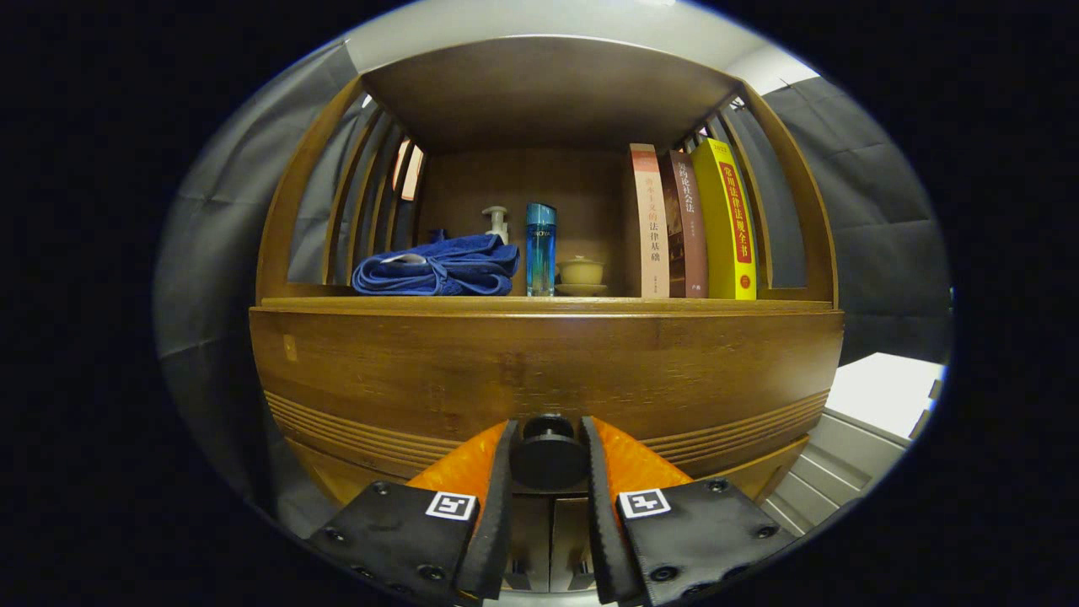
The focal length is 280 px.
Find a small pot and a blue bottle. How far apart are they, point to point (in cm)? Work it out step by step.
Small pot: at (582, 271), depth: about 48.4 cm
Blue bottle: at (541, 213), depth: about 48.6 cm
Offset in the image plane: about 14.7 cm
Depth offset = 48.6 - 48.4 = 0.2 cm
Distance = sqrt(offset in the image plane^2 + depth offset^2) = sqrt(14.7^2 + 0.2^2) = 14.7 cm
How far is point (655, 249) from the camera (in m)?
0.376
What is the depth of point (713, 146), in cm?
29.2
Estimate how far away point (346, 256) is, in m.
0.326
